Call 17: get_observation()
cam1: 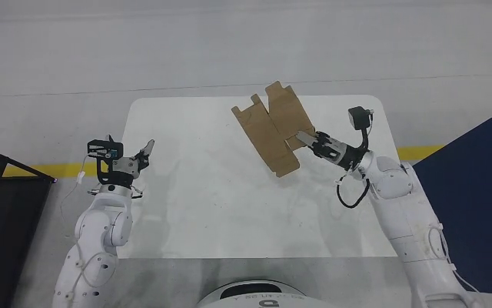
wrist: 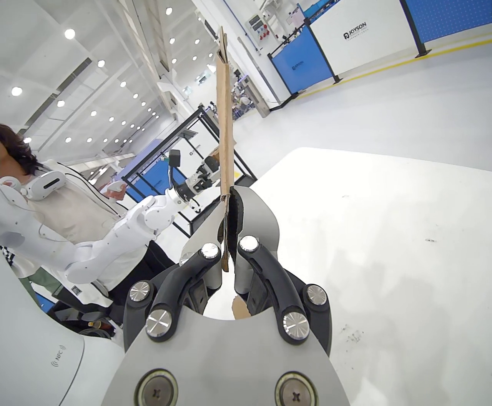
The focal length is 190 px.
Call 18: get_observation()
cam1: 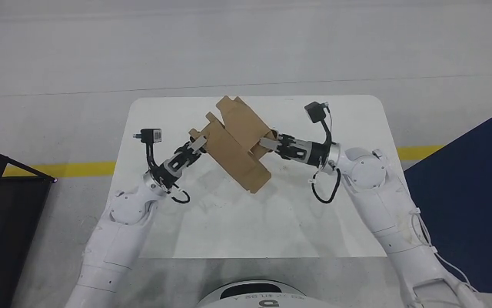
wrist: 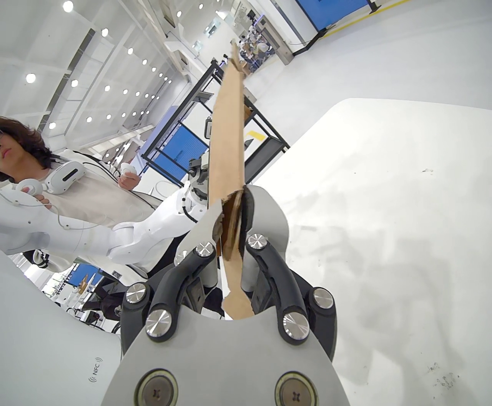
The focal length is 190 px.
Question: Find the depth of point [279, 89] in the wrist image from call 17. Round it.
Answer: Looks like 4.0 m.

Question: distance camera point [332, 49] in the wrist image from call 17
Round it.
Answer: Looks like 2.7 m.

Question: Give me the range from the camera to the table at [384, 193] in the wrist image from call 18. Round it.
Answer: 0.3 m or so.

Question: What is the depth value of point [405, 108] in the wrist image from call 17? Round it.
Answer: 1.5 m from the camera.

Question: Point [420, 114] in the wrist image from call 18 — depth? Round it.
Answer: The camera is 0.3 m from point [420, 114] in the wrist image from call 18.

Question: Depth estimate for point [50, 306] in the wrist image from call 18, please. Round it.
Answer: I'd estimate 0.3 m.

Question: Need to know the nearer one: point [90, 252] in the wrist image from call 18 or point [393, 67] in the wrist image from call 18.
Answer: Point [90, 252] in the wrist image from call 18 sits closer.

